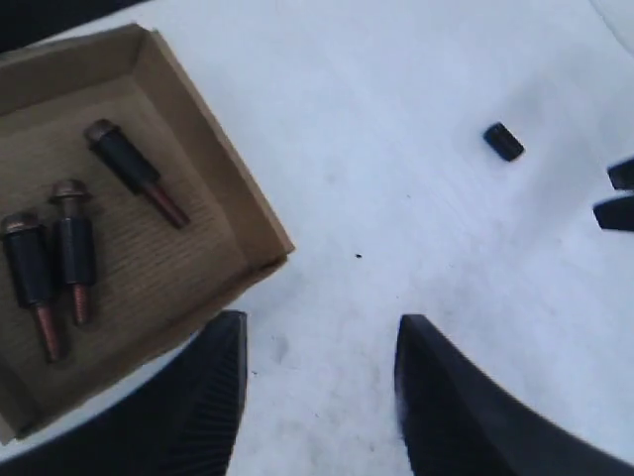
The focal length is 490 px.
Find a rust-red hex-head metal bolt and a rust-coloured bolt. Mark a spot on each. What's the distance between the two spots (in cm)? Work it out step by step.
Rust-red hex-head metal bolt: at (73, 228), depth: about 24.4 cm
Rust-coloured bolt: at (21, 228), depth: about 23.3 cm
Difference across the image: about 1.9 cm
Depth difference = 24.4 - 23.3 = 1.1 cm
Straight-line distance = sqrt(difference across the image^2 + depth difference^2) = sqrt(1.9^2 + 1.1^2) = 2.2 cm
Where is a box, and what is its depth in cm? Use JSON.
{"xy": [165, 278], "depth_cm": 27.3}
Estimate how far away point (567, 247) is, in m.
0.436
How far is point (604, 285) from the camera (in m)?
0.446
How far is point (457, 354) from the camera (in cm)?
9.5
